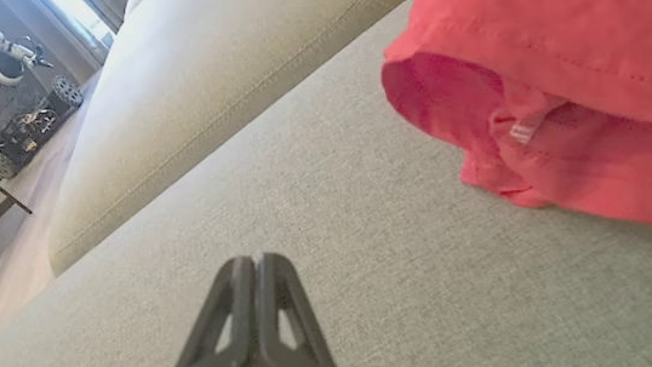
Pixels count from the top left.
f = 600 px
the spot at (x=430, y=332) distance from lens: 21.9cm
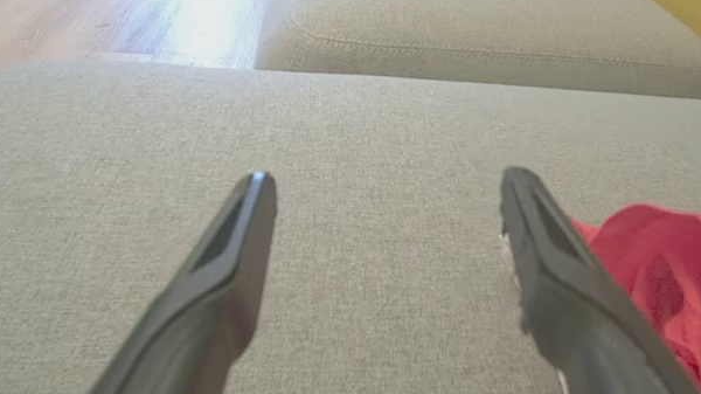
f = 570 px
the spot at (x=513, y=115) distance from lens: 39.4cm
